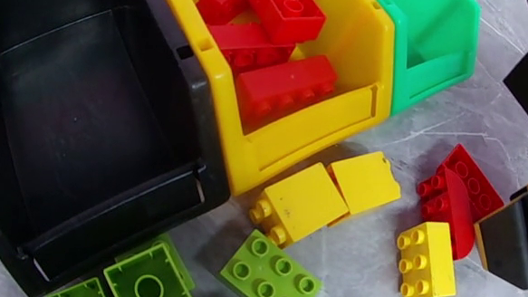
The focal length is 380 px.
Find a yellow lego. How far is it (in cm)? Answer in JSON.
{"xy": [295, 206], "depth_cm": 19.8}
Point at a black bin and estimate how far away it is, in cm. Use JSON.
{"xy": [94, 139], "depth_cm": 19.4}
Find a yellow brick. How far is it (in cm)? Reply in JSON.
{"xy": [424, 244], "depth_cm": 22.6}
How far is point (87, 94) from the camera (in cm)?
20.1
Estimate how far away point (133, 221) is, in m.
0.157
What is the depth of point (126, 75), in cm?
21.7
